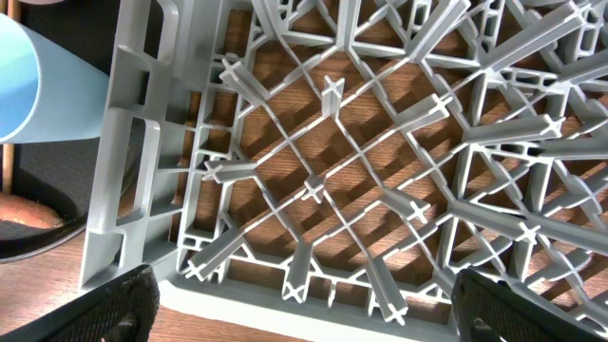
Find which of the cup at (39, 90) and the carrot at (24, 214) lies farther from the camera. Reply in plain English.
The carrot is the more distant one.
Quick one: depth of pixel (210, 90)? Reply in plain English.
It's roughly 0.246 meters from the lens.
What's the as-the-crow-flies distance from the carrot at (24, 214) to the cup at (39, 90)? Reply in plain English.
About 0.146 meters, straight-line.
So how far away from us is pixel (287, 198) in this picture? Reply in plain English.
It's roughly 0.254 meters from the lens.
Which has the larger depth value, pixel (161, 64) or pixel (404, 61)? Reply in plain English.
Probably pixel (404, 61).
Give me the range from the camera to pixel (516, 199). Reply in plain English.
I'd estimate 0.221 meters.
